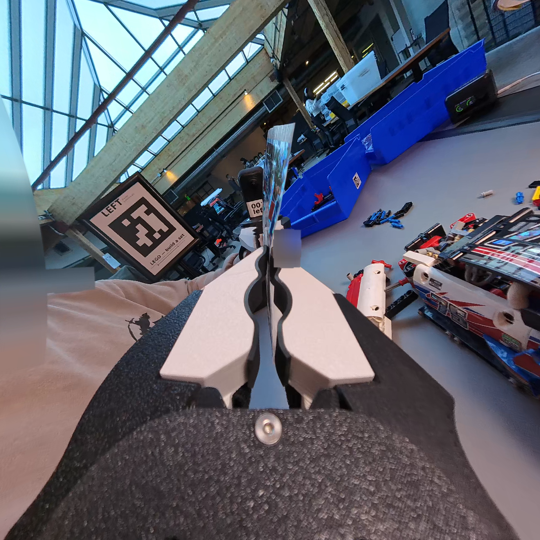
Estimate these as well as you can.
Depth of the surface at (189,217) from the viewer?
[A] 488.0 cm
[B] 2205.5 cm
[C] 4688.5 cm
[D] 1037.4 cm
A
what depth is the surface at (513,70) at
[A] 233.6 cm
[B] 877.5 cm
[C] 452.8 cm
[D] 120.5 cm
A
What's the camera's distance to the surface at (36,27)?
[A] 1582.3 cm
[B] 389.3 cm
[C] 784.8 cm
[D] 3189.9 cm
B
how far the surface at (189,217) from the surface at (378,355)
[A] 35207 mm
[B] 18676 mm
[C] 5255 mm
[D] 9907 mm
C
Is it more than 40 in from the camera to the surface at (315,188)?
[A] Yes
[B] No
B
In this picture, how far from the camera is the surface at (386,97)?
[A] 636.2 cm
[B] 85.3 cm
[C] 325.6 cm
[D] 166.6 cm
C
